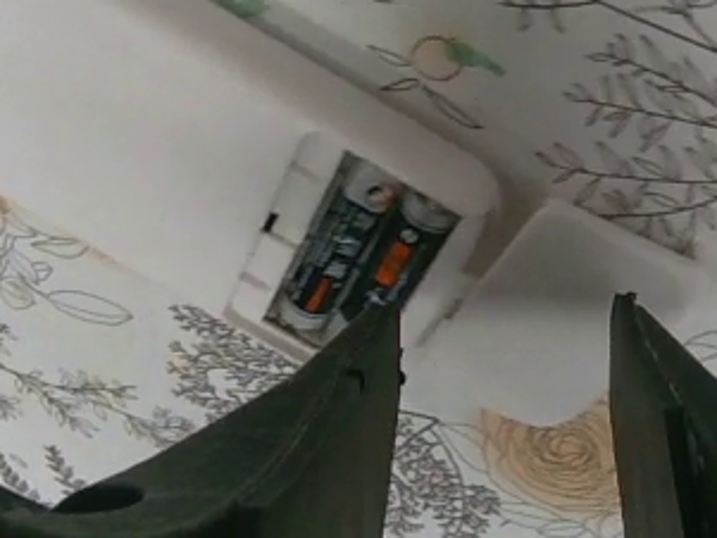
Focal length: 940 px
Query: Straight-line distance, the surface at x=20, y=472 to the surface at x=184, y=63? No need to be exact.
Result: That's roughly 16 centimetres.
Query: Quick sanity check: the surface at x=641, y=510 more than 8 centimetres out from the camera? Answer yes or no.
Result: Yes
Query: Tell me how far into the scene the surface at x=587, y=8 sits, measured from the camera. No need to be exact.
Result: About 14 centimetres.
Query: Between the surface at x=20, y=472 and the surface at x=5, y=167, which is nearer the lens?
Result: The nearer one is the surface at x=5, y=167.
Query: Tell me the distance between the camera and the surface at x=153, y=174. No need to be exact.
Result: 16 centimetres.
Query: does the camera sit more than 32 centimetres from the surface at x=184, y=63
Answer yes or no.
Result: No
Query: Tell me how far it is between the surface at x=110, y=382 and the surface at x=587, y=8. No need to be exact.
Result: Roughly 15 centimetres in a straight line.
